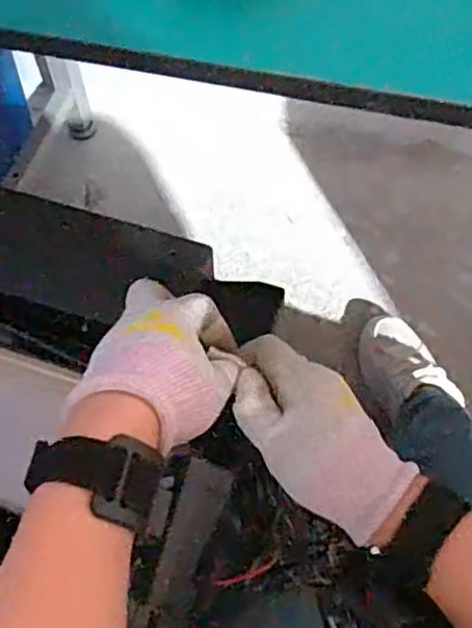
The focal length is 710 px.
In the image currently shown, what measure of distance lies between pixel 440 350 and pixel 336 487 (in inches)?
29.32

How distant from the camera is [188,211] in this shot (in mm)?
1251

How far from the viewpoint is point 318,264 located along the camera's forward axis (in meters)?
1.156

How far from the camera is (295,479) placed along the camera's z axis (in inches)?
16.55

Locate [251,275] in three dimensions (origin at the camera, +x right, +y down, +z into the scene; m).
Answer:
(0.024, -0.065, 1.144)

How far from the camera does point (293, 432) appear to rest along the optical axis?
420 millimetres

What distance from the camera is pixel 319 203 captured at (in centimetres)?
123.1

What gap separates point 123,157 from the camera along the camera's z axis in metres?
1.232

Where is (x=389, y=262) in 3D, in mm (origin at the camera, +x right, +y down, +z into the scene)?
(253, -87, 1173)

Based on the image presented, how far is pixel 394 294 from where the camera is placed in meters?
1.165

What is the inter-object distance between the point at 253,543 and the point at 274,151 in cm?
88.3

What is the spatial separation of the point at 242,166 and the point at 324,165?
15.3 centimetres

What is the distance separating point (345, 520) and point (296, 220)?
84.5 cm

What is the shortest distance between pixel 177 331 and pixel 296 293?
0.776 metres

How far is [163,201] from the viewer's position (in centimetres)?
123.3

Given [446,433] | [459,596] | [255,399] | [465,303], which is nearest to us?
[459,596]

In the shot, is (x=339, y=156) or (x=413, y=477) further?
(x=339, y=156)

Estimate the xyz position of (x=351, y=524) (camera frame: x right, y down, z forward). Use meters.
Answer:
(0.064, 0.114, 0.409)

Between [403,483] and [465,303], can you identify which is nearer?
[403,483]

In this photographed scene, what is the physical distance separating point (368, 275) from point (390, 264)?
0.045 m

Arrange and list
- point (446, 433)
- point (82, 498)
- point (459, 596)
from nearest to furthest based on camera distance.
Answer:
point (82, 498), point (459, 596), point (446, 433)

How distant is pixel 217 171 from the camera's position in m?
1.293

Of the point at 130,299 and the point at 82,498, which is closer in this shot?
the point at 82,498
